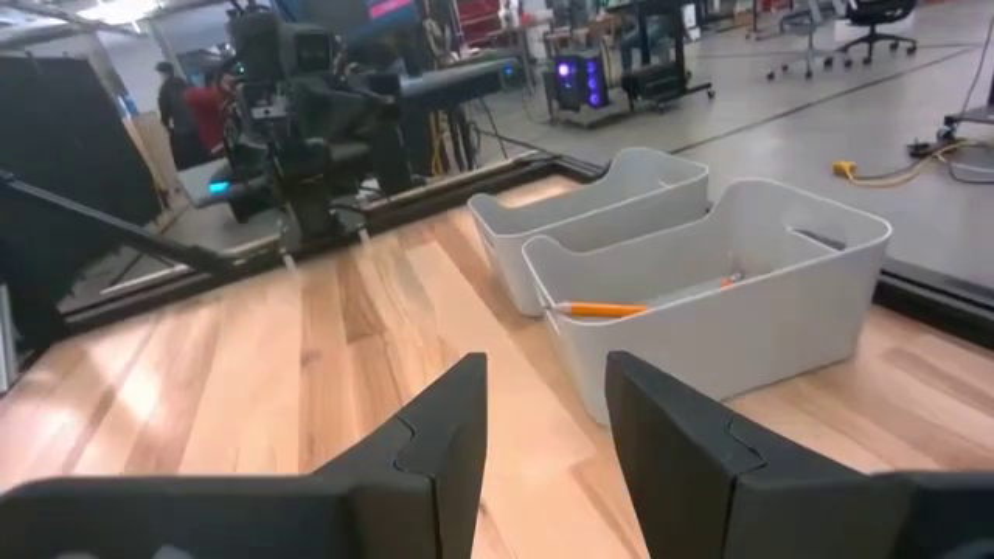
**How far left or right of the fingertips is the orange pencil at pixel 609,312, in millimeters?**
Something like 49 mm right.

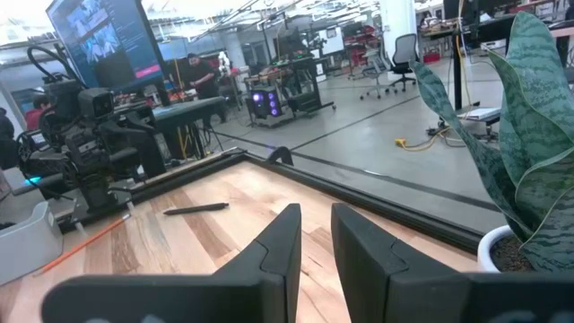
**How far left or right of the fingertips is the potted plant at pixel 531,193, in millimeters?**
Something like 138 mm right.

